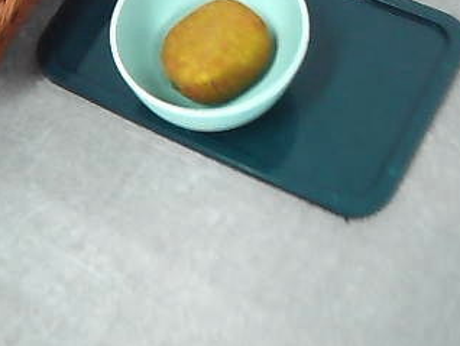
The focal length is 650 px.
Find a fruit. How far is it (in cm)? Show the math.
Position in the image: (219, 49)
Edge pixels: (175, 88), (258, 16)
Size in pixels = √((258 − 175)² + (88 − 16)²) = 110 px
Physical size ≈ 6.9 cm
Depth = focal length × physical size / size in pixels = 650 × 6.9 / 110 = 40.8 cm
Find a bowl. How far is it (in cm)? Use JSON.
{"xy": [142, 52], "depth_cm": 42.3}
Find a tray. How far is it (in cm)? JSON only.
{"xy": [371, 112], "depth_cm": 43.2}
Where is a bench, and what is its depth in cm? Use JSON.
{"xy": [151, 345], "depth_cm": 40.4}
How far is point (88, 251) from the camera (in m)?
0.424
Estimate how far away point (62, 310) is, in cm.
41.4
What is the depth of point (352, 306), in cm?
40.2
